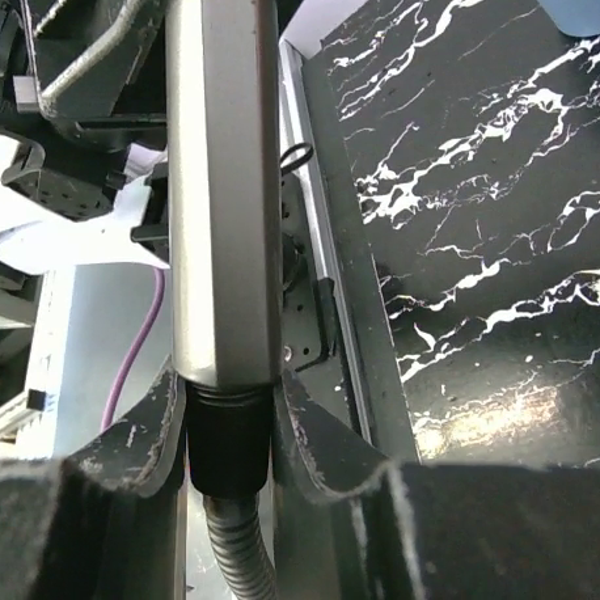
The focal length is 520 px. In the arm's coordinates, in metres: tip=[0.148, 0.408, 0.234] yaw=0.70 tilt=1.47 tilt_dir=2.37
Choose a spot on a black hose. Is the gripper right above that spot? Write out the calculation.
Black hose: at (243, 567)
Spot straight below the gripper: (516, 472)
Gap right in the picture: about -0.003 m
Gap up in the picture: about -0.055 m
Picture right, in the arm's axes = (cos(yaw), sin(yaw)) = (cos(0.70), sin(0.70)) = (0.765, 0.644)
Picture up, in the arm's axes = (-sin(yaw), cos(yaw)) = (-0.644, 0.765)
Move = gap right * picture right + gap up * picture up = -0.003 * (0.765, 0.644) + (-0.055) * (-0.644, 0.765) = (0.033, -0.044) m
Target = tip + move = (0.148, 0.408) + (0.033, -0.044) = (0.181, 0.364) m
Distance to move = sqrt(0.033^2 + (-0.044)^2) = 0.055 m
Lined up (within 0.02 m)? 0.055 >= 0.02, so no
